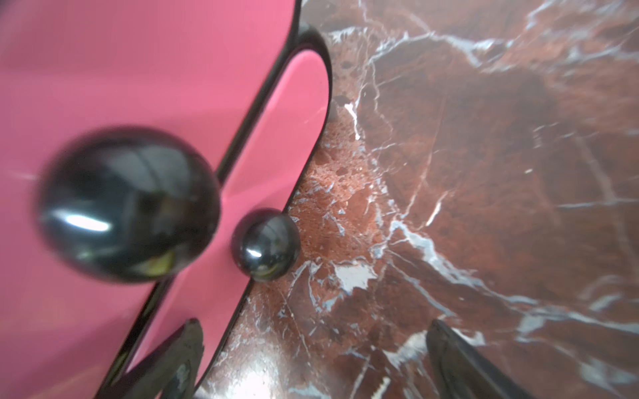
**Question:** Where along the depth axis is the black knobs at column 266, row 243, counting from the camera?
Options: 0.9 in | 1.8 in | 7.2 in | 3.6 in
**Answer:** 3.6 in

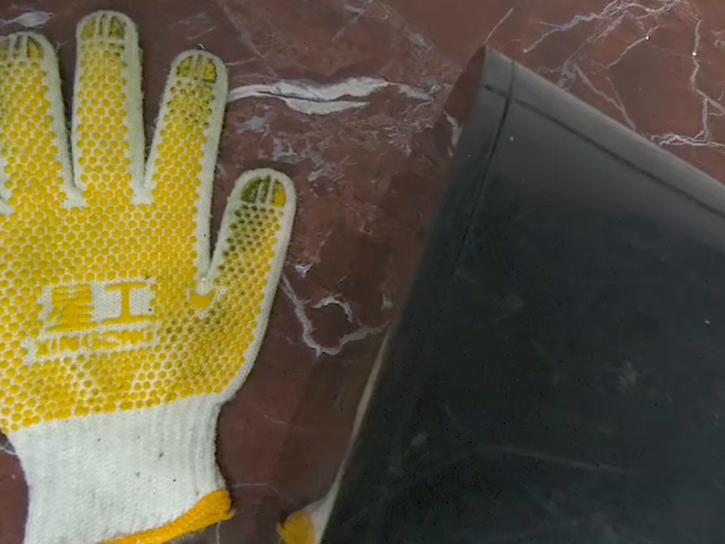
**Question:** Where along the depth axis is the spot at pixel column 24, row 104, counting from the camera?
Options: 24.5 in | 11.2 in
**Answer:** 11.2 in

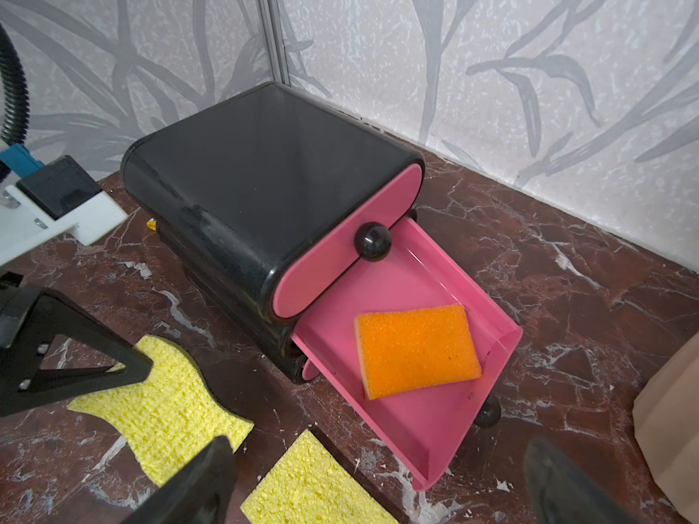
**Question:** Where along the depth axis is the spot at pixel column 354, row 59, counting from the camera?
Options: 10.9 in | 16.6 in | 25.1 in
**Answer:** 25.1 in

